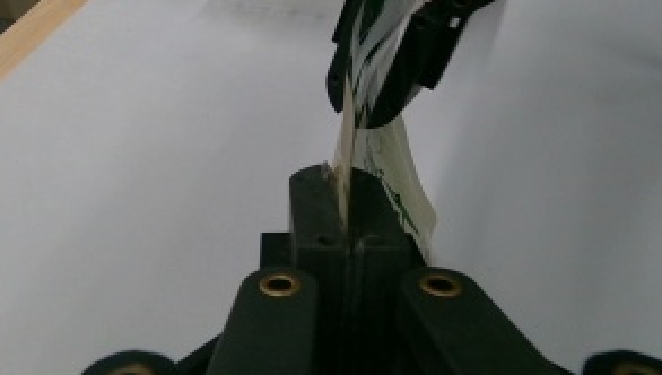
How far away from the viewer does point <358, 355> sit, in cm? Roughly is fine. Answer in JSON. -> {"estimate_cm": 9}
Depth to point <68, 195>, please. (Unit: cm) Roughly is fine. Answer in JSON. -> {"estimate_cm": 30}
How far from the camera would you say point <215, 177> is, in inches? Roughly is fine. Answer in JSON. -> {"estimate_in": 12}
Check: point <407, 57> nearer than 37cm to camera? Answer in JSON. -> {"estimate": true}
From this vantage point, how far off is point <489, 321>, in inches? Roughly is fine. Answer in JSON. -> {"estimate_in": 3}
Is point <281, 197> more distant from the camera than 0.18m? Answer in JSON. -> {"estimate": true}
